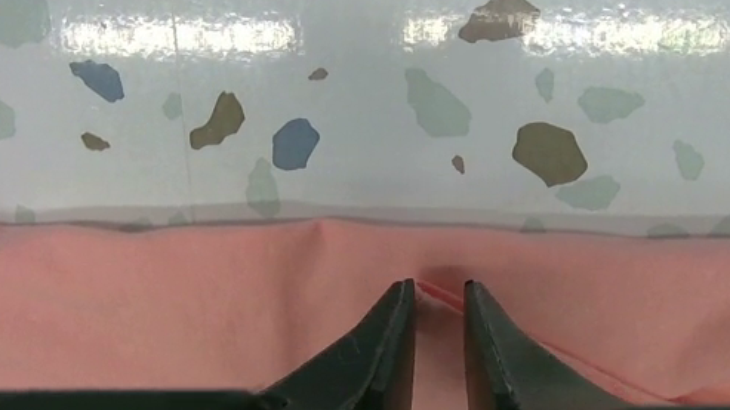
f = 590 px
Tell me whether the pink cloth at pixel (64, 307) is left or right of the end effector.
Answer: left
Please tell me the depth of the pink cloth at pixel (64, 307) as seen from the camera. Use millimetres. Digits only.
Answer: 170
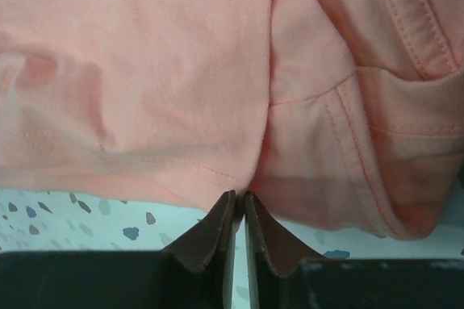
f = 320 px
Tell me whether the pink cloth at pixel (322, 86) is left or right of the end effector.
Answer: right
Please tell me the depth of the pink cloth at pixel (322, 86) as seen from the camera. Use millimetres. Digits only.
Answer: 109
